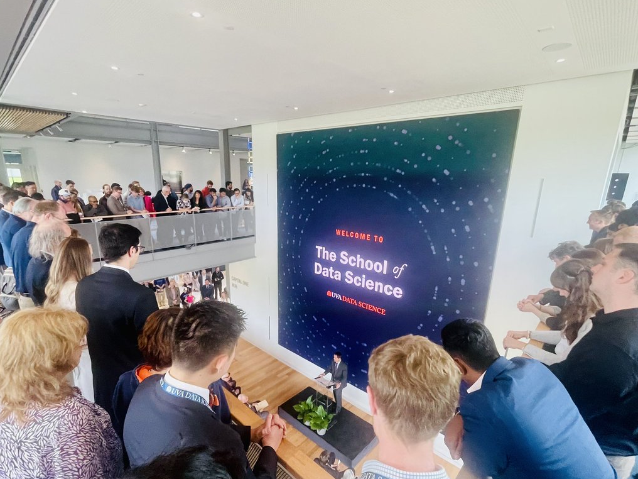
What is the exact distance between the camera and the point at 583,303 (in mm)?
2514

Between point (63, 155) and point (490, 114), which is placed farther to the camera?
point (63, 155)

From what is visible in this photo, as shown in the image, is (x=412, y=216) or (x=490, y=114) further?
(x=412, y=216)

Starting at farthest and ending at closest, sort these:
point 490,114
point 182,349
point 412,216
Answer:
point 412,216 > point 490,114 > point 182,349

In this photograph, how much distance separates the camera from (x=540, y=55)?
2.94m

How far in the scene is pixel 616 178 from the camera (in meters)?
9.17

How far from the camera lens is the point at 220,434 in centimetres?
107

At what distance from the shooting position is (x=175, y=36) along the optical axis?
2683 millimetres

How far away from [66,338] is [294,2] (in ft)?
7.73

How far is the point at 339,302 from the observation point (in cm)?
636

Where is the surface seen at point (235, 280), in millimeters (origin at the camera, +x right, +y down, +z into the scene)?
(-2549, 1263, 9123)

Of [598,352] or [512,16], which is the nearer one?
[598,352]

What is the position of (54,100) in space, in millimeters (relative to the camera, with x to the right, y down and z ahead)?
(-4478, -2326, 5198)

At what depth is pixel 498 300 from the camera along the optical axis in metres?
4.42

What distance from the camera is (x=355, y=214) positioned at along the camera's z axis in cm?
587

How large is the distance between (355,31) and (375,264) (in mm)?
3876

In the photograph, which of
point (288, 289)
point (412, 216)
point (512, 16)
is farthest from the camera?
point (288, 289)

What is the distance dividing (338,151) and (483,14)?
385cm

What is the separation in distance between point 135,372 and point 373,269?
4640 millimetres

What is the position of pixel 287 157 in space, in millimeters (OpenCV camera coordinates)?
(-704, -1787, 6867)

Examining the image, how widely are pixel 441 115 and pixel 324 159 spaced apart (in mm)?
2286

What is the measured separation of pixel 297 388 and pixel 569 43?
7486 millimetres

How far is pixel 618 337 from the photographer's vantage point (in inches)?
64.3
